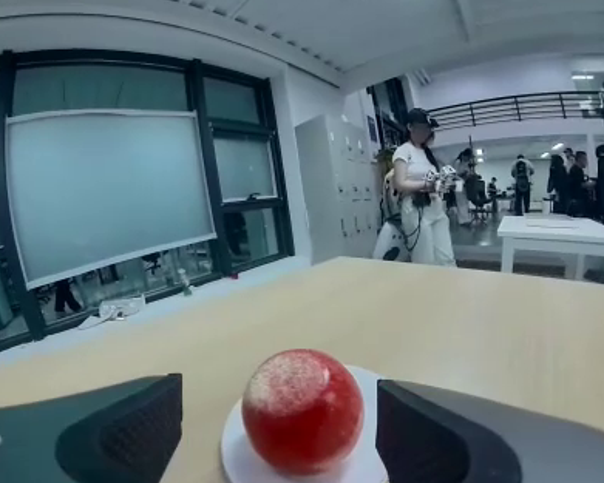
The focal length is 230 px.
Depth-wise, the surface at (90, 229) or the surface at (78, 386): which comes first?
surface at (78, 386)

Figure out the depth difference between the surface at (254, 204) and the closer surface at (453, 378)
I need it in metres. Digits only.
2.208

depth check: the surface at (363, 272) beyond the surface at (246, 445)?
yes

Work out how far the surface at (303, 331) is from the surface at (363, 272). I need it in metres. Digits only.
0.296

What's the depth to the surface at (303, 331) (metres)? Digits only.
0.314

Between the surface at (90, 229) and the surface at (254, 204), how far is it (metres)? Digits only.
1.513

